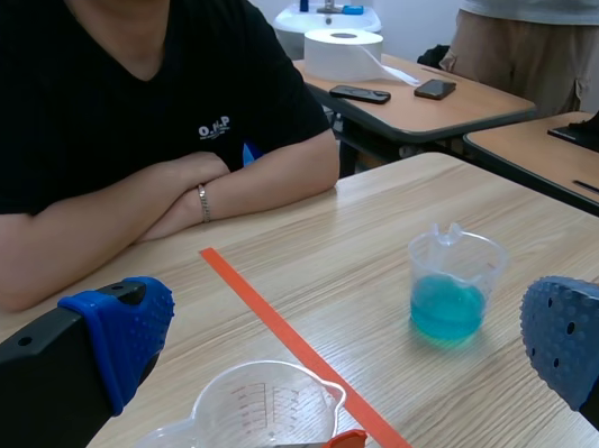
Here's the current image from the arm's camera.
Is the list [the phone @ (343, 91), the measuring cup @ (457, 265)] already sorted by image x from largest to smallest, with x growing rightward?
No.
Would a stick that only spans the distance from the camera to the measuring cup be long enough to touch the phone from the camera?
No.
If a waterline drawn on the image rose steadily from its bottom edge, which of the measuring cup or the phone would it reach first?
The measuring cup.
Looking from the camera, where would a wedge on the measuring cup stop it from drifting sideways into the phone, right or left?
Left.
